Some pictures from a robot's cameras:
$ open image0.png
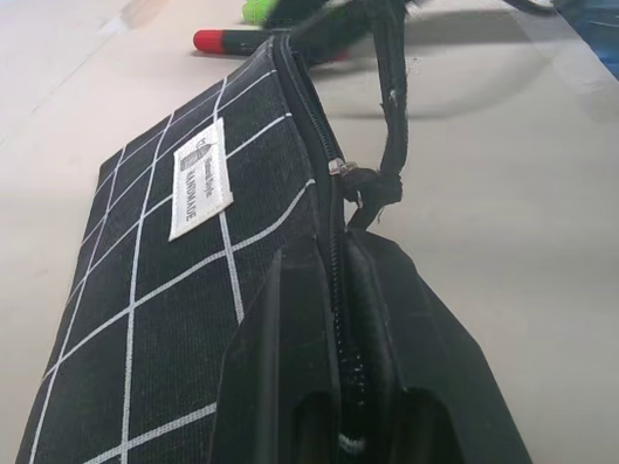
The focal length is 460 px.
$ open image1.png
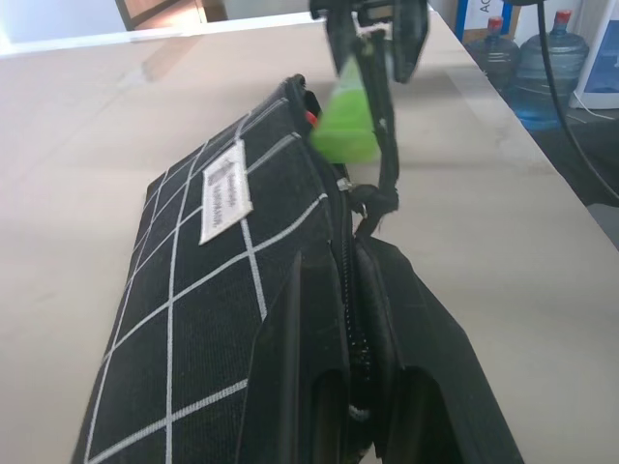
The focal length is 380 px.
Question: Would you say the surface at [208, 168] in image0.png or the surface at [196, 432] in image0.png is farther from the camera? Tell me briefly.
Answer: That would be the surface at [208, 168] in image0.png.

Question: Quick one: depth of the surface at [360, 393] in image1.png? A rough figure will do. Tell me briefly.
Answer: Depth: 0.06 metres.

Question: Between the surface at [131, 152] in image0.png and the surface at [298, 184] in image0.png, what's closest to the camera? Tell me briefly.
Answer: The surface at [298, 184] in image0.png, it seems.

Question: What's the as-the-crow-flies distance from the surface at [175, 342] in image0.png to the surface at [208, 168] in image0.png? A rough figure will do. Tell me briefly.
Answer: About 0.07 metres.

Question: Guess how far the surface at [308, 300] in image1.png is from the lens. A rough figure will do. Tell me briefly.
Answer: Somewhere near 0.07 metres.

